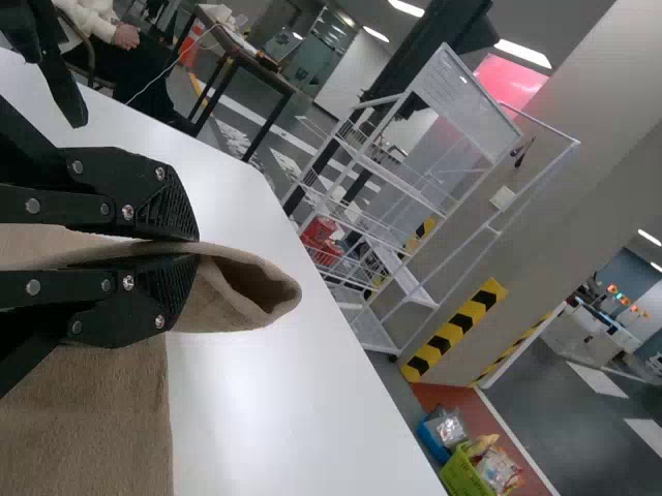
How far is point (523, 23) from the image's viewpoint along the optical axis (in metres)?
4.919

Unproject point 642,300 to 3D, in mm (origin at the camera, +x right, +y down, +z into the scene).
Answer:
(6910, 1234, 9075)

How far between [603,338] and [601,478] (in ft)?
16.209

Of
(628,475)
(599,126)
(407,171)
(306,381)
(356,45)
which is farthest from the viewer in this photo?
(356,45)

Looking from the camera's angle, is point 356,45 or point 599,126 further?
point 356,45

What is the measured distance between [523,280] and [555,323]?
183.30 inches

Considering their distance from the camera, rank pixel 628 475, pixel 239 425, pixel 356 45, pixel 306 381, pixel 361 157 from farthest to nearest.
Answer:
pixel 356 45
pixel 628 475
pixel 361 157
pixel 306 381
pixel 239 425

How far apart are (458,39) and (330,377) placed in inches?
83.10

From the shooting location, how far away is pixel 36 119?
2.081 ft

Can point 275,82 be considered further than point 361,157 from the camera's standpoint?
Yes

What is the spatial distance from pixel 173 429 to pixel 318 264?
1.645 metres

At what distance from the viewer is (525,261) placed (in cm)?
215.9

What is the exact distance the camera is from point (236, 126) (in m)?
4.834

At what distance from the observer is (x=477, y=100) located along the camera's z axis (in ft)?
5.560

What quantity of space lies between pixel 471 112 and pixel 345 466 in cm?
160.9

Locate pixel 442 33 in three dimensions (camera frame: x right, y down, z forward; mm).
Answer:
(557, -1112, 2113)

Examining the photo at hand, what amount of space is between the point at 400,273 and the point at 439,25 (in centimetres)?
135.4

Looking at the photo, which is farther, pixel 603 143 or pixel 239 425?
pixel 603 143

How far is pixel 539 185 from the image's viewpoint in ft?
6.929

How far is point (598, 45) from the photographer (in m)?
2.173

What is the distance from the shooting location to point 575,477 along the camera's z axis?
2.895m

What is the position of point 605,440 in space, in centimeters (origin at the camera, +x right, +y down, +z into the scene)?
(270.9, 196.7, 405.0)

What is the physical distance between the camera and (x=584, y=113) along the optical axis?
212.8 centimetres
